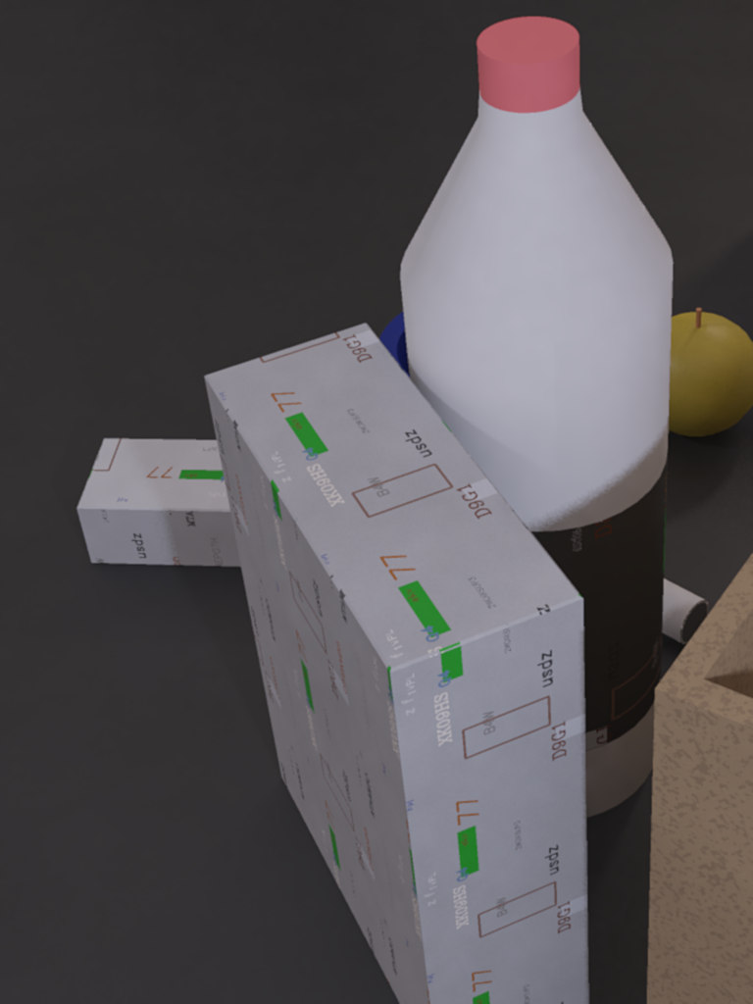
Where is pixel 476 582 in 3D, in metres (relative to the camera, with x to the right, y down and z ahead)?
(0.028, 0.023, 0.484)

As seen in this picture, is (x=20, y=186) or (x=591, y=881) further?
(x=20, y=186)

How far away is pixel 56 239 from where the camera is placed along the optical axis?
103.9cm

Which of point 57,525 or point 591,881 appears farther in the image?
point 57,525

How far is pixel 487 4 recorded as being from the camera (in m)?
1.23

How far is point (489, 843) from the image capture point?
1.730 ft

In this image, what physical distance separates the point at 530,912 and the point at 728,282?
0.48 m

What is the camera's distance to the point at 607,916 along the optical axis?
643 mm

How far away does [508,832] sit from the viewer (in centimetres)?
52.8

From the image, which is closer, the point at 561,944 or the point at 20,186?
the point at 561,944

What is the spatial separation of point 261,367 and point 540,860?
0.18 m

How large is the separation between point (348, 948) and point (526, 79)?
0.33 m

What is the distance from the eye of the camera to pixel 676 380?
812 millimetres

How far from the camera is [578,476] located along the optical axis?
561 mm

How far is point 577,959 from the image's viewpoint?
58.8 centimetres

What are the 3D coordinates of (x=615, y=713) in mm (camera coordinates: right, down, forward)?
(89, 79, 645)

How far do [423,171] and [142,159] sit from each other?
184 millimetres
